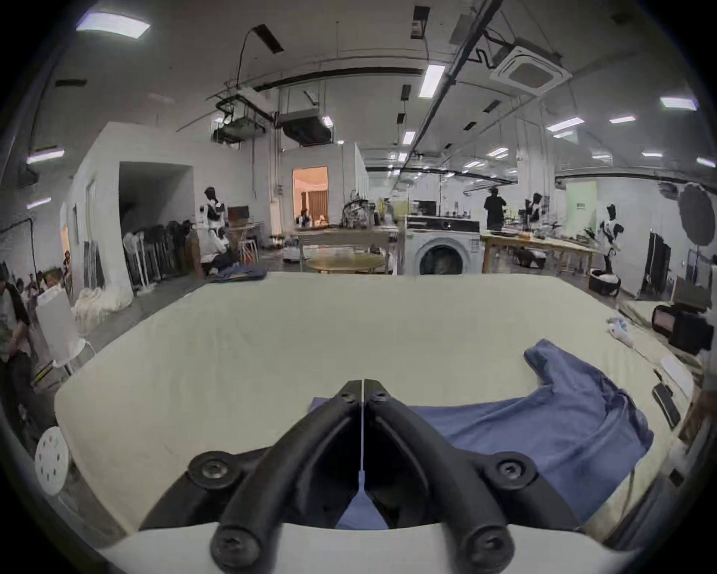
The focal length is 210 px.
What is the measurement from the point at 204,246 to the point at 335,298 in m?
4.732

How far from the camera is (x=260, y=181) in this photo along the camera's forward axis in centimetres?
520.8

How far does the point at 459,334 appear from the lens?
1.714 ft

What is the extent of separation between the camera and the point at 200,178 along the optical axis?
11.665 ft

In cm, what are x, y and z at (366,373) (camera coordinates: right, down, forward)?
(1.4, 17.0, 40.1)

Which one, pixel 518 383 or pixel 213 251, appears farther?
pixel 213 251

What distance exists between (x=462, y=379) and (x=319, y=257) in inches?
73.23

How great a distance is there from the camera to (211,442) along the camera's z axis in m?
0.214

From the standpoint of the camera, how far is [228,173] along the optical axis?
14.598 ft

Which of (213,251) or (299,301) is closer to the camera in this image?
(299,301)

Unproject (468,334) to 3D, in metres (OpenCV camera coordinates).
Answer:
(0.294, 0.126, 0.515)

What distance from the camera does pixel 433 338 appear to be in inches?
20.19

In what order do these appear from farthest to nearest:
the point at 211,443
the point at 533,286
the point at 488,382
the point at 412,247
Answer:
1. the point at 412,247
2. the point at 533,286
3. the point at 488,382
4. the point at 211,443

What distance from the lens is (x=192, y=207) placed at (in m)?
3.559

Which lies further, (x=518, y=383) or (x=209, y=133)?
(x=209, y=133)

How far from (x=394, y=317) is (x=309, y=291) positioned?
0.371m

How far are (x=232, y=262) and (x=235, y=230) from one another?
1144 millimetres

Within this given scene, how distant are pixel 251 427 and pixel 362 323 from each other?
0.389 m

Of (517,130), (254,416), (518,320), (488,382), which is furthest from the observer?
(517,130)

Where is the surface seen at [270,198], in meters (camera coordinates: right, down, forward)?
(-2.528, -2.566, 5.453)

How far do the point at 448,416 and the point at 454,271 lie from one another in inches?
57.29

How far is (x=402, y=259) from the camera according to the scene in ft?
5.287

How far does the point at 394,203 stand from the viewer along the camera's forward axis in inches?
277.54
